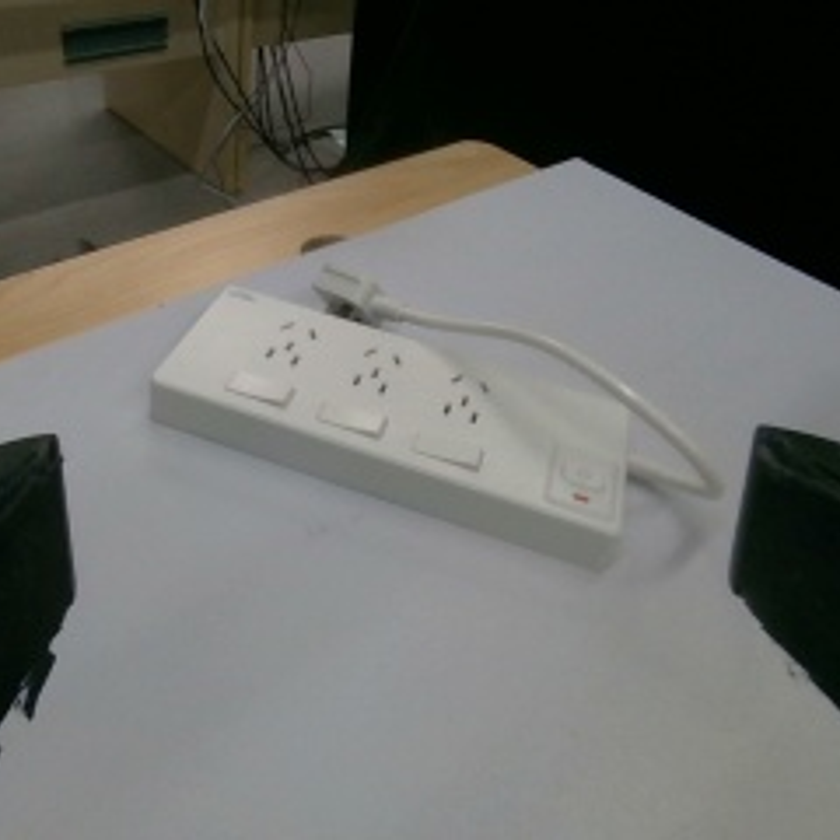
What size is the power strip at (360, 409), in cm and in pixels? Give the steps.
Real size ≈ 20.9 cm
Opposite edges: (171, 352), (620, 489)
Size in the image = √((620 - 171)² + (489 - 352)²) = 469 px
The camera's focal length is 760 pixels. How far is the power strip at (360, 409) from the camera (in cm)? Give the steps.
Depth = focal length · real size / size in the image = 760 · 20.9 / 469 = 33.9 cm
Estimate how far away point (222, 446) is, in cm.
35.1
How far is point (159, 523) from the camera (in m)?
0.316
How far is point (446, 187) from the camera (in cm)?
61.3
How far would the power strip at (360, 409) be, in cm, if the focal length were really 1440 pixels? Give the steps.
Depth = focal length · real size / size in the image = 1440 · 20.9 / 469 = 64.2 cm
